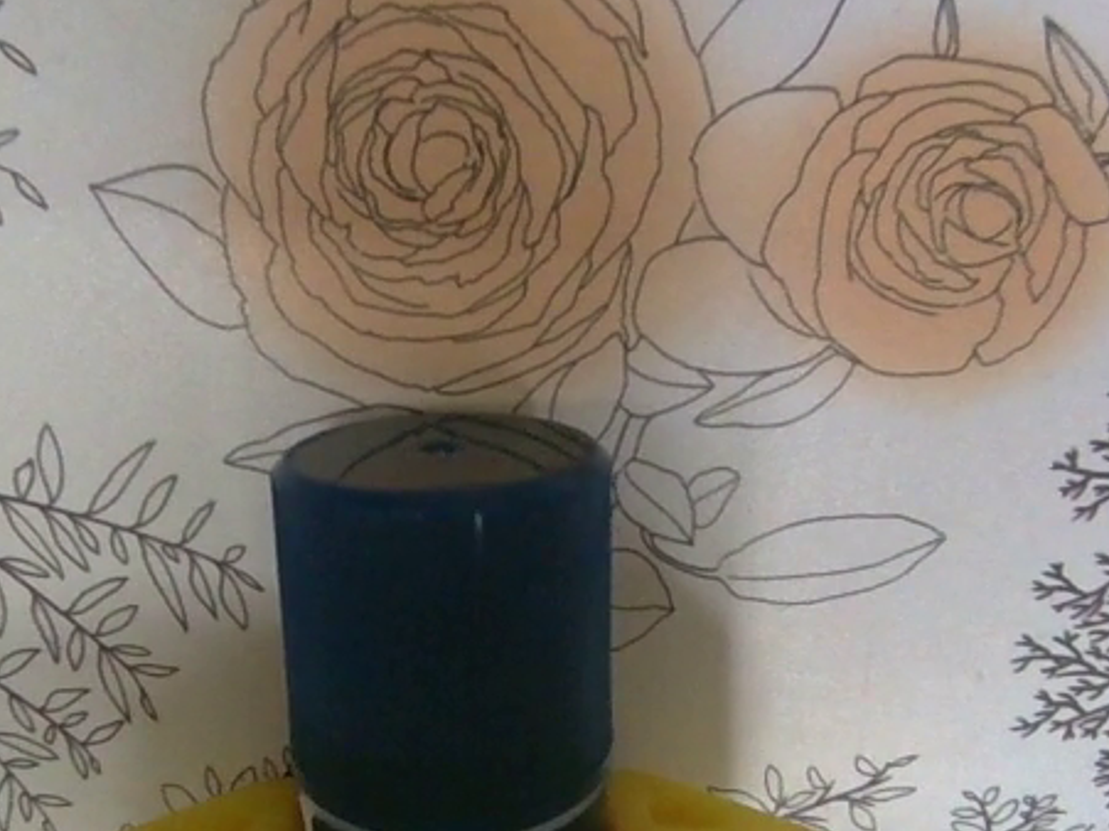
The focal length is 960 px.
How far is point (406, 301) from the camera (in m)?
0.081
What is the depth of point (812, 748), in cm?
9.3
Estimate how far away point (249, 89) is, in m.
0.076
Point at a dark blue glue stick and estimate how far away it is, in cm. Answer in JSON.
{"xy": [441, 539], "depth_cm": 6.2}
